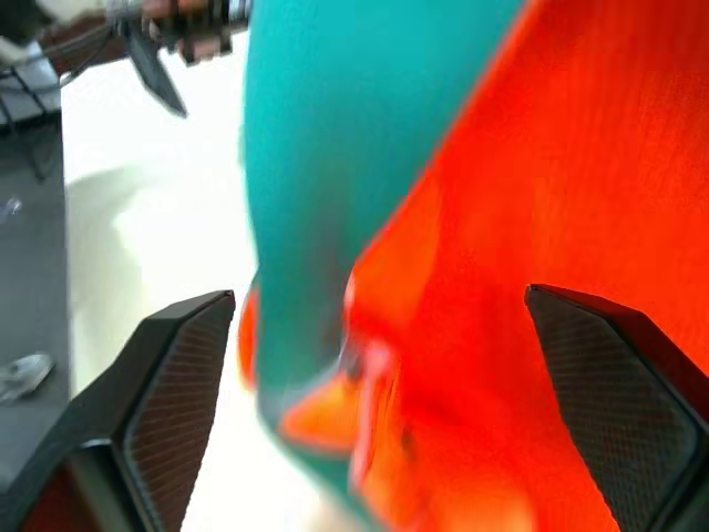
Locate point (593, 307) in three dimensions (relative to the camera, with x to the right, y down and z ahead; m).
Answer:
(0.045, 0.008, 0.079)

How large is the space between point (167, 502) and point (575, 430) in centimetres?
7.4

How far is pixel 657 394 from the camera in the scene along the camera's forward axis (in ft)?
0.20

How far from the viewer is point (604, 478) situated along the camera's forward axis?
0.246 ft

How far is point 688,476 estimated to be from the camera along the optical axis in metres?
0.06

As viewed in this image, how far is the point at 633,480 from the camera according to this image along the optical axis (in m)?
0.07

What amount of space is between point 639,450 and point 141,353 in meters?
0.08

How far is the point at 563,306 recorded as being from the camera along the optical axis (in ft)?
0.29

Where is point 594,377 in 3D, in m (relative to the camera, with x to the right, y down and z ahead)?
(0.044, 0.020, 0.077)

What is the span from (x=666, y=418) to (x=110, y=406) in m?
0.08

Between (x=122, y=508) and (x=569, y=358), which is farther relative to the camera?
(x=569, y=358)

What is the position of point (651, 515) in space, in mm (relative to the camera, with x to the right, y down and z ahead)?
(45, 37, 64)

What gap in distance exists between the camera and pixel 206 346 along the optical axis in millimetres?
84

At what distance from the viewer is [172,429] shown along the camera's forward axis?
6.7 centimetres

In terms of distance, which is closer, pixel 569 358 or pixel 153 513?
pixel 153 513

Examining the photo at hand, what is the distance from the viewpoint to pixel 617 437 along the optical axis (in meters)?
0.07

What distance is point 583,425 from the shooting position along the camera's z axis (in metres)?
0.08
